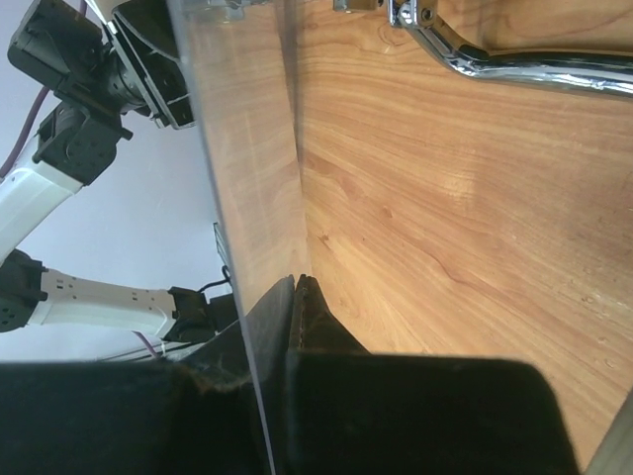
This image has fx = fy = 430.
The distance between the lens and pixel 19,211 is 45 centimetres.
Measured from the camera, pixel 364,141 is 26 centimetres away.
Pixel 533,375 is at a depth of 3 centimetres.
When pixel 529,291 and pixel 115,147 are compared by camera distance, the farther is pixel 115,147.
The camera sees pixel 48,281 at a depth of 56 centimetres.
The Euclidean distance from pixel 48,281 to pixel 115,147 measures 25 centimetres.
